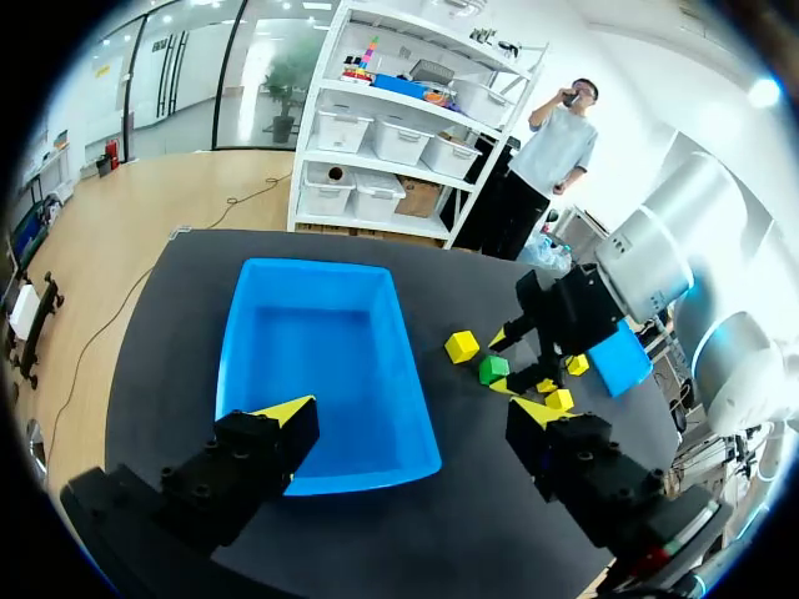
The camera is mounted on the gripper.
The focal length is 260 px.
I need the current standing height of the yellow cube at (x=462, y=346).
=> about 1.1 inches
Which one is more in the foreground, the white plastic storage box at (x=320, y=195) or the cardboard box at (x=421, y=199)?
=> the white plastic storage box
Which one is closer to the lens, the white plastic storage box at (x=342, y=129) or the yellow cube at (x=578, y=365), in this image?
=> the yellow cube
